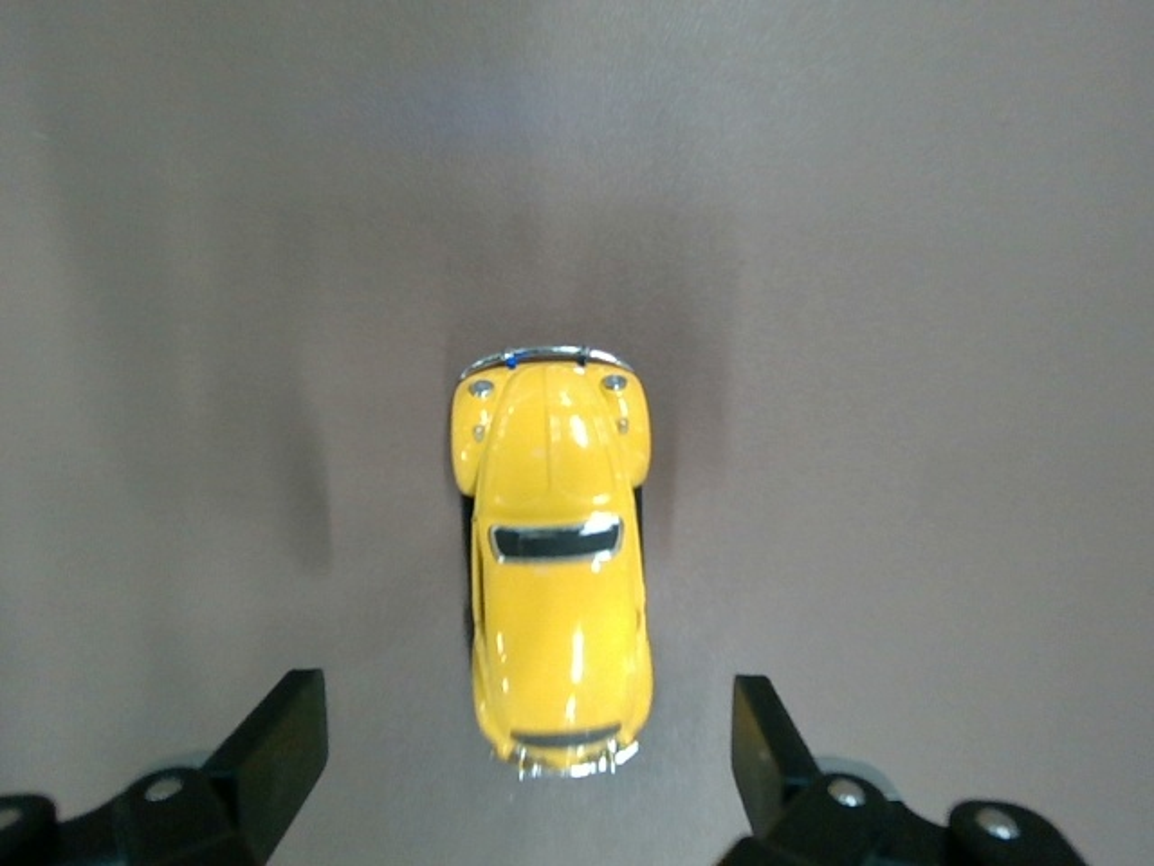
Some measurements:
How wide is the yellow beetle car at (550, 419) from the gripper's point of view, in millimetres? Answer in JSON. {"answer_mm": 40}
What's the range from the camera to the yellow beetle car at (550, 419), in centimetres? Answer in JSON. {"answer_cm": 15.9}
